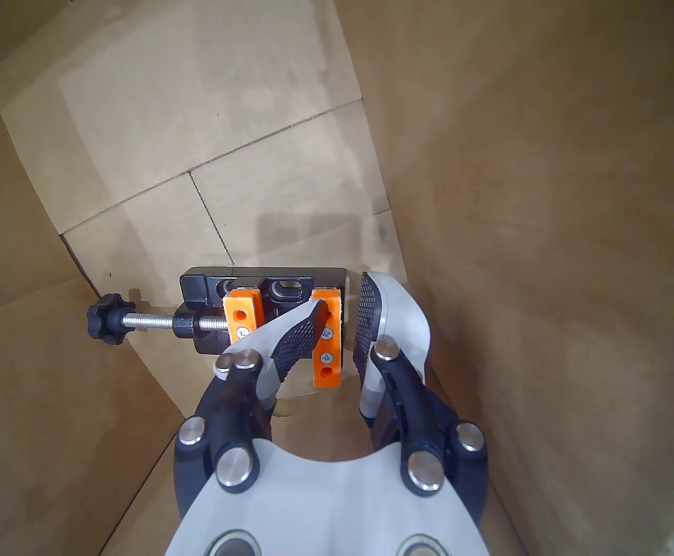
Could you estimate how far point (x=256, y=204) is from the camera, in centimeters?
About 16.2 cm
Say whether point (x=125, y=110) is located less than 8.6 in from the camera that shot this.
Yes
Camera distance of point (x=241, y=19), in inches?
About 5.1 in
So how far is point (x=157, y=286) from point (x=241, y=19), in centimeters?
About 17.7 cm
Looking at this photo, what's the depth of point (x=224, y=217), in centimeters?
About 16.4 cm
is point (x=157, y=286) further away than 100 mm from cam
Yes
